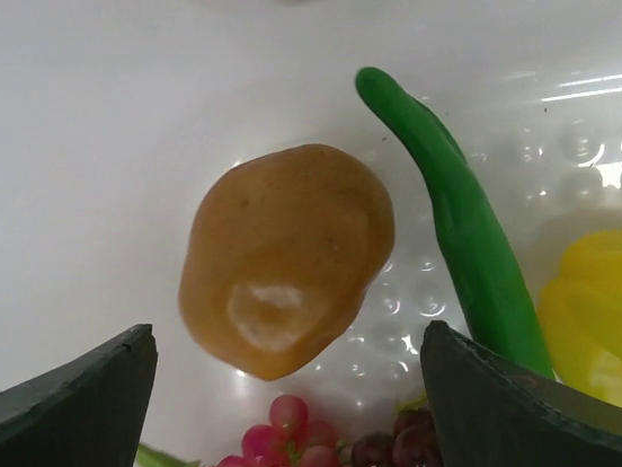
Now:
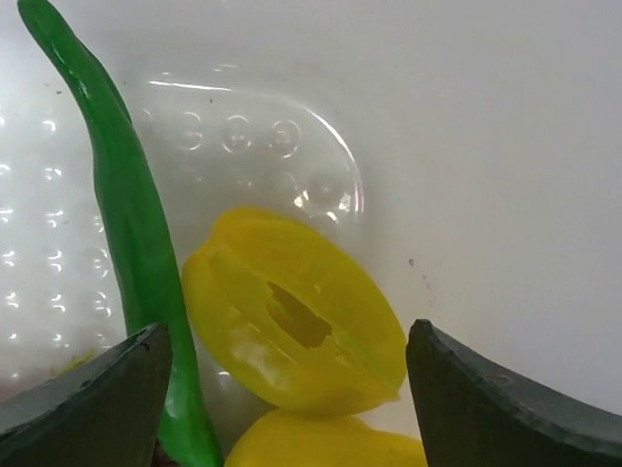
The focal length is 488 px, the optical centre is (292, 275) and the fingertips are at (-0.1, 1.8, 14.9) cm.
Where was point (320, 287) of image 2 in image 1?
out of view
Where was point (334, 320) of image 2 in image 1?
out of view
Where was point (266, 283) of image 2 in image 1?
out of view
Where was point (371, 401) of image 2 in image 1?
out of view
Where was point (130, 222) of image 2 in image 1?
[481, 274]
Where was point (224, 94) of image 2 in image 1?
[564, 100]
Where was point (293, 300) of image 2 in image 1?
out of view
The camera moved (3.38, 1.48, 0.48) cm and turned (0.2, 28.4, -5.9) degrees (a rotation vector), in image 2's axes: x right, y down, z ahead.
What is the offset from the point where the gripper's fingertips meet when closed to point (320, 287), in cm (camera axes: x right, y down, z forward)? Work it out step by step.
In image 1: out of view, so can't triangulate
Depth by eye: about 16.4 cm
Right of the camera = (x - centre x) * depth / focal length = (320 - 292) * 16.4 / 488 = 0.9 cm
Down from the camera = (y - centre y) * depth / focal length = (287 - 275) * 16.4 / 488 = 0.4 cm
Offset = (right, down, depth) - fingertips = (0.9, 0.4, 16.4) - (-0.1, 1.8, 14.9) = (1.0, -1.4, 1.5) cm
Is that point where the fingertips would close? no
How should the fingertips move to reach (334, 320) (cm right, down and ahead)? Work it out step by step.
In image 1: out of view, so can't triangulate
Depth by eye: about 16.4 cm
Right of the camera = (x - centre x) * depth / focal length = (334 - 292) * 16.4 / 488 = 1.4 cm
Down from the camera = (y - centre y) * depth / focal length = (320 - 275) * 16.4 / 488 = 1.5 cm
Offset = (right, down, depth) - fingertips = (1.4, 1.5, 16.4) - (-0.1, 1.8, 14.9) = (1.5, -0.3, 1.5) cm
Is that point where the fingertips would close? maybe
